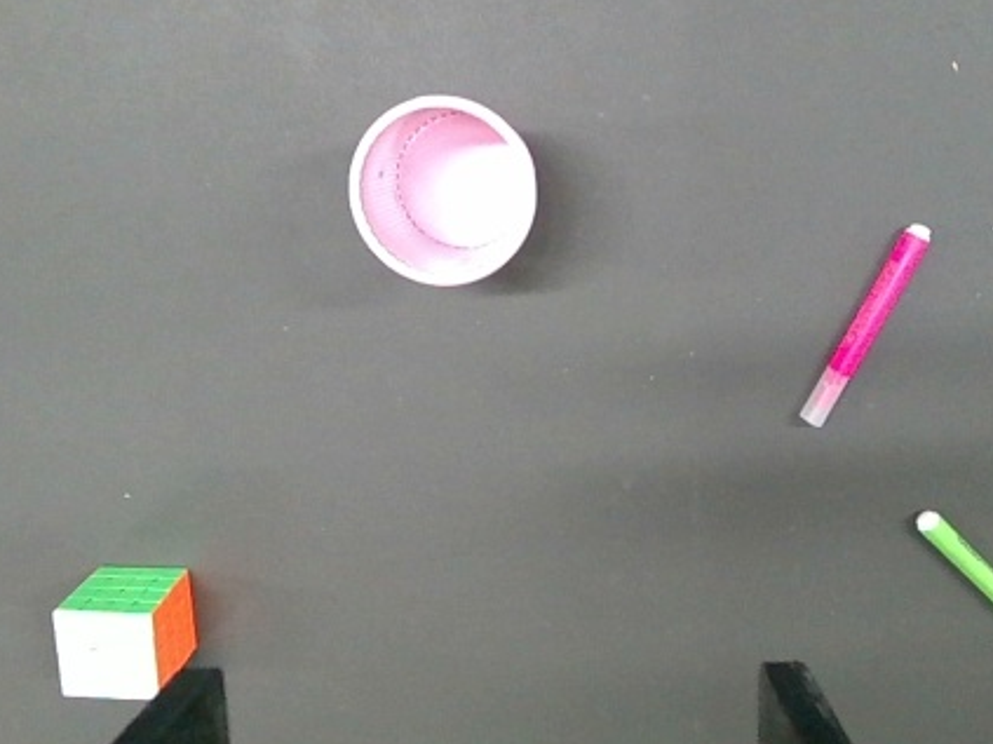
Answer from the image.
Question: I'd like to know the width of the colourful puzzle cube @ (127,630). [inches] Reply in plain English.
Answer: About 3.3in, judging by the image.

